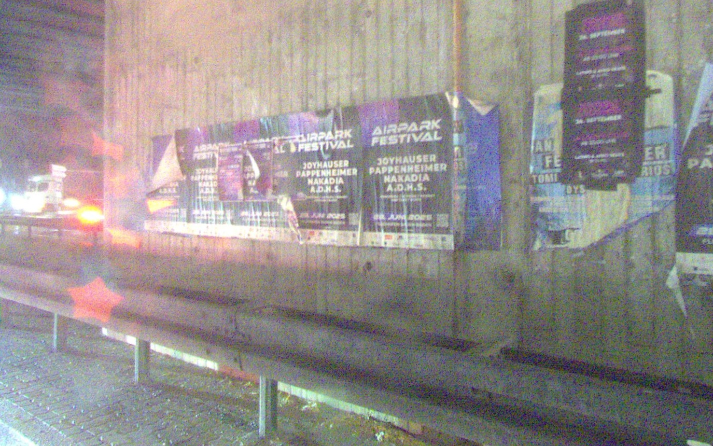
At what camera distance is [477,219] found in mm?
2773

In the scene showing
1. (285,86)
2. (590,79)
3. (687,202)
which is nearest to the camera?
(687,202)

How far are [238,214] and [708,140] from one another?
2.84 meters

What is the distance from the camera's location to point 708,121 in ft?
7.12

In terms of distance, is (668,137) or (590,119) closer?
(668,137)

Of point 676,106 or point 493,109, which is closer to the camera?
point 676,106

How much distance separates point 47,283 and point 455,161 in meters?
7.70

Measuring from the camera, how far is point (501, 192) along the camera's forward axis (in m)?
2.71

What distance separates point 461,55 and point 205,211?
2.27 m

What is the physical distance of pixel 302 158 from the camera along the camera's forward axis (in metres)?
3.38

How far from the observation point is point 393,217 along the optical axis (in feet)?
9.96

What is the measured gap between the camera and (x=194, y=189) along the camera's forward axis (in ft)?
13.7

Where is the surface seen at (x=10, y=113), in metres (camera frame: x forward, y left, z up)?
(19.65, 14.00, 4.28)

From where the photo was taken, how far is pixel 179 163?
13.5 ft

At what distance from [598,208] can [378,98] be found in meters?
1.30

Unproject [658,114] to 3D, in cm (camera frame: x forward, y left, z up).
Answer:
(228, -127, 45)

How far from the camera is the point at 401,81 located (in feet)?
9.79

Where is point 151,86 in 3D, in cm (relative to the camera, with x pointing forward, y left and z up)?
(437, 181, 117)

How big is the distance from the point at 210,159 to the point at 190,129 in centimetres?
38

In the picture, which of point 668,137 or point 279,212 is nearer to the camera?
point 668,137

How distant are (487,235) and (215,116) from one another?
229 cm

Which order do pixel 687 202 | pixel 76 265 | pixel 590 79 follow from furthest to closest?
1. pixel 76 265
2. pixel 590 79
3. pixel 687 202

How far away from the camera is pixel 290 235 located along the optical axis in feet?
11.4
